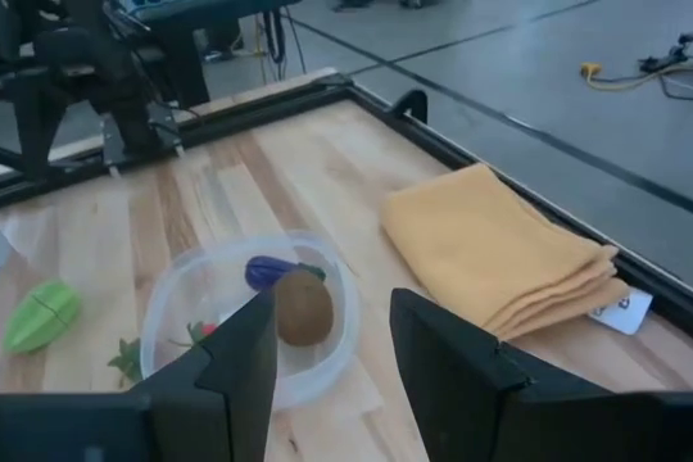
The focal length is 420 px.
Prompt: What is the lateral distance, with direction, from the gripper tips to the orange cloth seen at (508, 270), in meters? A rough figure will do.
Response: Right: 0.17 m.

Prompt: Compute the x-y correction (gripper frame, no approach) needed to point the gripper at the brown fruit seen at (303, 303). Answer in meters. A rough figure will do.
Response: Left: 0.01 m and down: 0.11 m.

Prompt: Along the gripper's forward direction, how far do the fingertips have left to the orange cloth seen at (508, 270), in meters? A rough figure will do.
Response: 0.22 m.

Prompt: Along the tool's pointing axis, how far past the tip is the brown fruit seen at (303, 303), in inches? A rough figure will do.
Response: 8 in.

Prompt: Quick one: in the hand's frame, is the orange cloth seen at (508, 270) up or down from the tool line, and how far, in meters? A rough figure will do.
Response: Down: 0.09 m.

